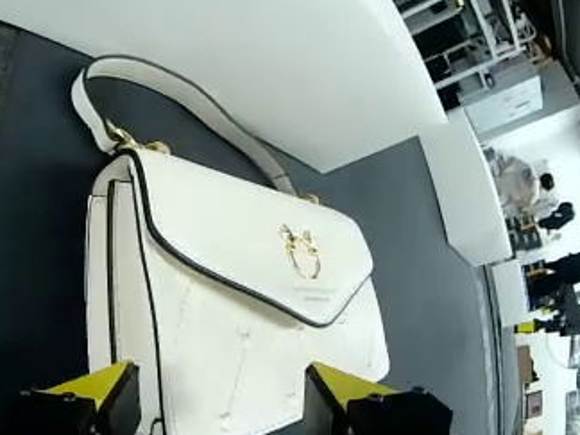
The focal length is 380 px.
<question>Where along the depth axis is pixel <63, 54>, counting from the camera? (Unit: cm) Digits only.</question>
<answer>19.1</answer>
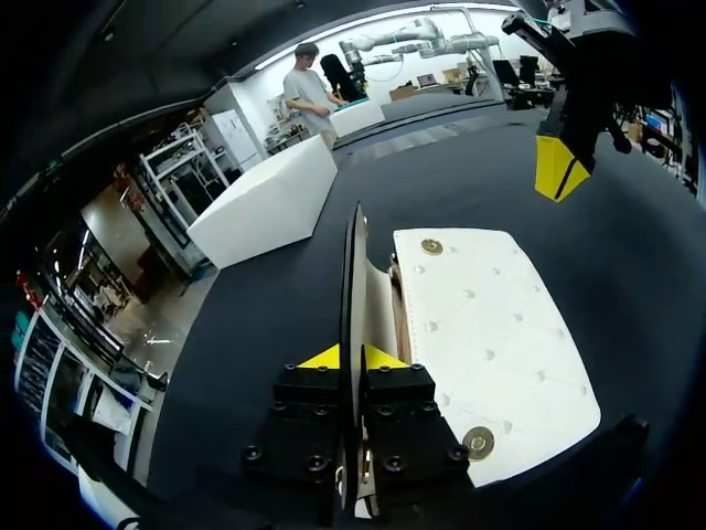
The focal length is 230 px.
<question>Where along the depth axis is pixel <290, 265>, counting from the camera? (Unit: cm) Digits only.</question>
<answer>42.9</answer>
